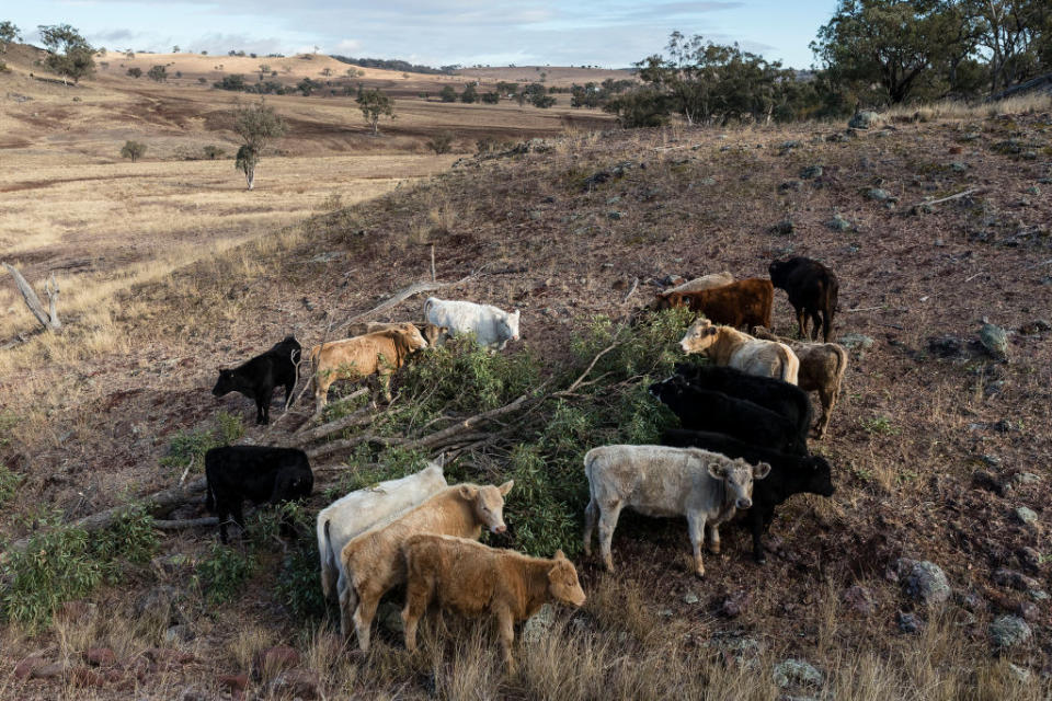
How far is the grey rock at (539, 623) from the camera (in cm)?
592.2
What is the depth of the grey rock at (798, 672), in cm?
521.5
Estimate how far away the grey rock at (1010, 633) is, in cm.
544.1
